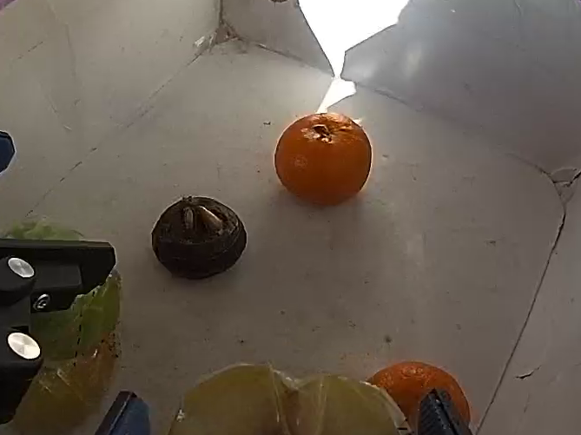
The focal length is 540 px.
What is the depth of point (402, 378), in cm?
18.2
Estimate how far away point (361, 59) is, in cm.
29.4
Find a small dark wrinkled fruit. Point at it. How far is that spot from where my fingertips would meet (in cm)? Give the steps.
Where the fingertips would meet: pixel (289, 417), depth ≈ 12.9 cm
Small dark wrinkled fruit: pixel (197, 235), depth ≈ 22.4 cm
Ahead = object depth - fingertip depth = 22.4 - 12.9 = 9.5 cm
Right of the fingertips ≈ -3.8 cm
Down from the fingertips ≈ -5.1 cm
Distance = sqrt(ahead^2 + right^2 + down^2) = sqrt(9.5^2 + (-3.8)^2 + (-5.1)^2) = 11.4 cm
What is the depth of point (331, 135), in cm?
23.7
